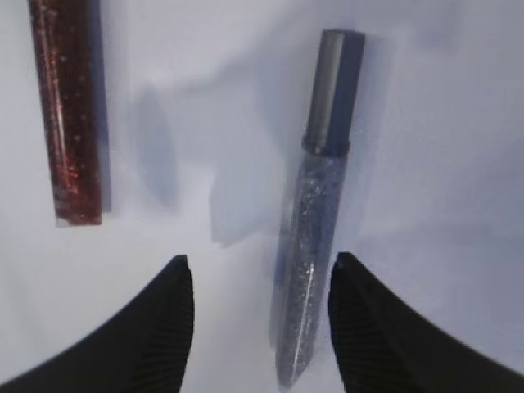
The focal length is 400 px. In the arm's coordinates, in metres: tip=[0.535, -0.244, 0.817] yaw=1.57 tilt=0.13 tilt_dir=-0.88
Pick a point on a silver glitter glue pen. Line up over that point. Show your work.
Silver glitter glue pen: pixel (326, 138)
Where the gripper would land: (265, 223)
Gap right in the picture ≈ 0.018 m
Gap up in the picture ≈ 0.037 m
Picture right, in the arm's axes = (cos(yaw), sin(yaw)) = (cos(1.57), sin(1.57)) = (0.001, 1.000)
Picture up, in the arm's axes = (-sin(yaw), cos(yaw)) = (-1.000, 0.001)
Move = gap right × picture right + gap up × picture up = 0.018 × (0.001, 1.000) + 0.037 × (-1.000, 0.001) = (-0.037, 0.018) m
Target = tip + move = (0.535, -0.244) + (-0.037, 0.018) = (0.498, -0.226) m
Distance to move = √((-0.037)² + 0.018²) = 0.041 m
Already lined up (within 0.02 m)? 0.041 ≥ 0.02, so no
